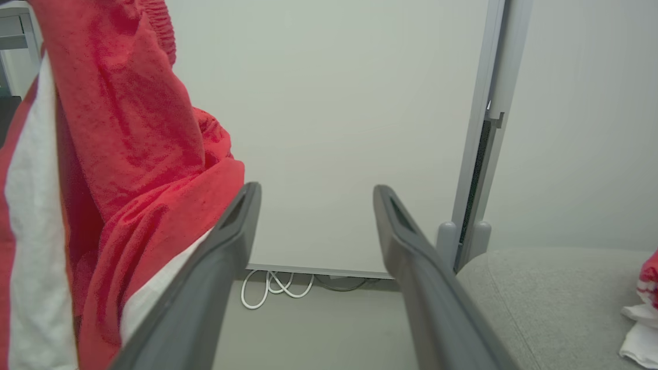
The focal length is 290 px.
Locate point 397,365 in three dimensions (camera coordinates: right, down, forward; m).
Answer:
(0.146, 0.386, 0.617)

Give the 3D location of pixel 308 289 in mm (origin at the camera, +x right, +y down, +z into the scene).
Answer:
(-58, 296, 810)

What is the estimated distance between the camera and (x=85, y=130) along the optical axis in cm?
12.9

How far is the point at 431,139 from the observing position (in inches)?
24.46

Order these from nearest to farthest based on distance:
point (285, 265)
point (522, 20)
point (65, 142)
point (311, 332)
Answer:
1. point (65, 142)
2. point (522, 20)
3. point (311, 332)
4. point (285, 265)

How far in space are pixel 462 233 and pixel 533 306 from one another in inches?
16.57

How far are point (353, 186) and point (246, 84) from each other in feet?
1.09

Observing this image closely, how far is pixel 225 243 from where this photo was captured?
79 mm

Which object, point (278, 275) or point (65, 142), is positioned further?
point (278, 275)

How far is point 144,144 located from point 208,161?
0.04m

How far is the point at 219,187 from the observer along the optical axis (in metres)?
0.17

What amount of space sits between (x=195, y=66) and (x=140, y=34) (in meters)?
0.54

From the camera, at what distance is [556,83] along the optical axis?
0.56m

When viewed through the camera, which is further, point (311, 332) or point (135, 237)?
point (311, 332)

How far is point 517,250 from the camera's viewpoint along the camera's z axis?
0.43 meters

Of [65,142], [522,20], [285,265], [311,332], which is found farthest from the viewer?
[285,265]

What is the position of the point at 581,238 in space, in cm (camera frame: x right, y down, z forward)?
(61.1, 12.9, 68.9)

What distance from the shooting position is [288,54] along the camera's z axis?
57.5 centimetres

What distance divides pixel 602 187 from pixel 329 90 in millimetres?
646

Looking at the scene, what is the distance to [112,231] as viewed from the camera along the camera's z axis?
137 millimetres

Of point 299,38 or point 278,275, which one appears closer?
point 299,38

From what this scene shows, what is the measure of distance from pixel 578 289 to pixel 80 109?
47.9 centimetres

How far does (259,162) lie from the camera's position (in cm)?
67.2
